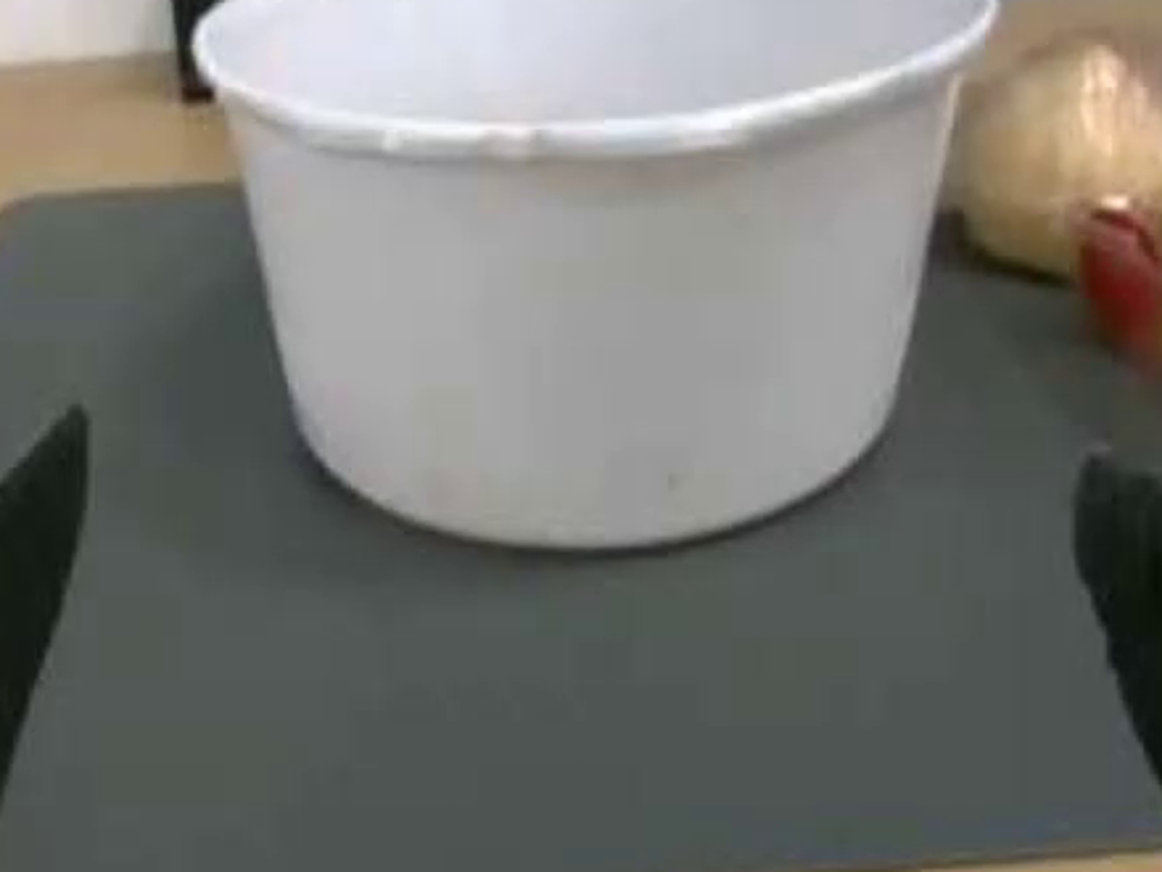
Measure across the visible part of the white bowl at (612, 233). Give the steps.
Actual span ≈ 17.9 cm
Edges: (259, 247), (930, 222)
Span in the image = √((930 - 259)² + (247 - 222)²) = 671 px
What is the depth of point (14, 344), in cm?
47.3
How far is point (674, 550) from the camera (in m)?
0.350
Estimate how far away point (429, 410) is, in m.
0.334
